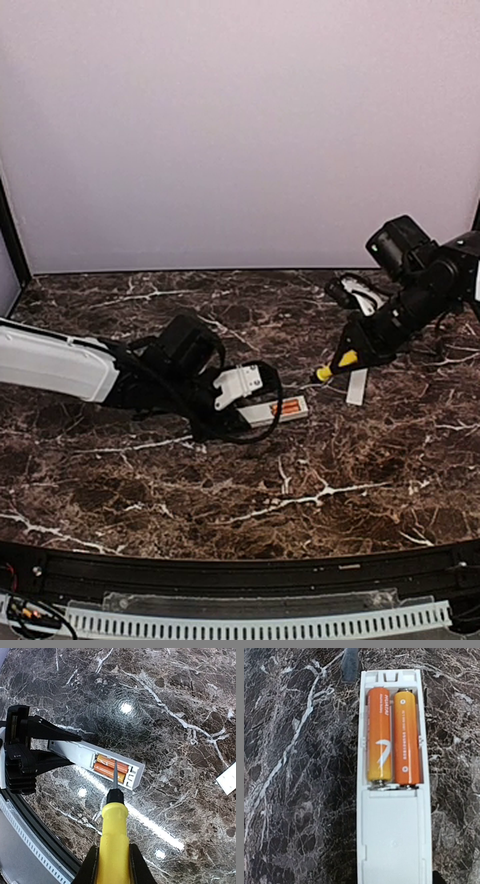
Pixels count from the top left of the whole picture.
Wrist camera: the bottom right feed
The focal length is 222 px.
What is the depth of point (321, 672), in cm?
19.7
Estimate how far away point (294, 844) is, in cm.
15.5
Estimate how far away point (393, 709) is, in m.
0.099
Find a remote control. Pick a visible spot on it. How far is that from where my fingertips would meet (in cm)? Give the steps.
Where the fingertips would meet: pixel (395, 881), depth ≈ 9.2 cm
Remote control: pixel (396, 860), depth ≈ 7.9 cm
Forward = object depth - fingertip depth = 7.9 - 9.2 = -1.3 cm
Right of the fingertips ≈ 0.0 cm
Down from the fingertips ≈ -1.7 cm
Total distance = √(forward² + right² + down²) = √((-1.3)² + 0.0² + (-1.7)²) = 2.1 cm
